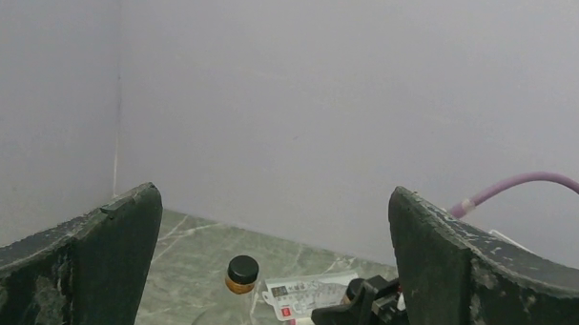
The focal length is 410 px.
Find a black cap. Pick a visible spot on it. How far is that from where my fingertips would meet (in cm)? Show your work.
Where the fingertips would meet: pixel (273, 194), depth ≈ 14.9 cm
Black cap: pixel (242, 269), depth ≈ 37.7 cm
Ahead = object depth − fingertip depth = 37.7 − 14.9 = 22.8 cm
Right of the fingertips ≈ -3.8 cm
Down from the fingertips ≈ 9.6 cm
Distance = √(ahead² + right² + down²) = √(22.8² + (-3.8)² + 9.6²) = 25.0 cm
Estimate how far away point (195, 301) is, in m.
0.630
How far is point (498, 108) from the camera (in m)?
0.646
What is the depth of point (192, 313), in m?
0.614
